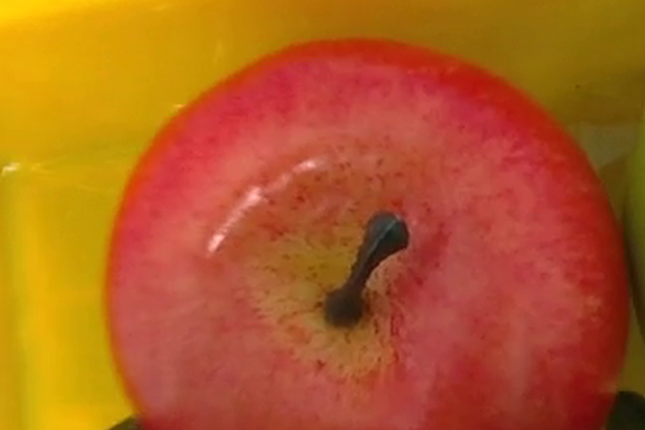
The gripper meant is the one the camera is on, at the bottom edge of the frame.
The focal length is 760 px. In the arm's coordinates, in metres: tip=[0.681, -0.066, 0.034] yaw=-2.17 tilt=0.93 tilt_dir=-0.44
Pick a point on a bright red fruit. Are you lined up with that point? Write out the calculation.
Bright red fruit: pixel (370, 427)
Spot straight below the gripper: (401, 413)
Gap right in the picture ≈ 0.009 m, ignoring height (the point only appears left of the landing spot because of the viewpoint)
Gap up in the picture ≈ 0.003 m
Picture right, in the arm's axes = (cos(yaw), sin(yaw)) = (cos(-2.17), sin(-2.17)) = (-0.564, -0.826)
Picture up, in the arm's axes = (-sin(yaw), cos(yaw)) = (0.826, -0.564)
Move = gap right × picture right + gap up × picture up = 0.009 × (-0.564, -0.826) + 0.003 × (0.826, -0.564) = (-0.003, -0.009) m
New position = tip + move = (0.681, -0.066) + (-0.003, -0.009) = (0.678, -0.075) m
Length of the move = √((-0.003)² + (-0.009)²) = 0.009 m
Lined up (within 0.02 m)? 0.009 < 0.02, so yes
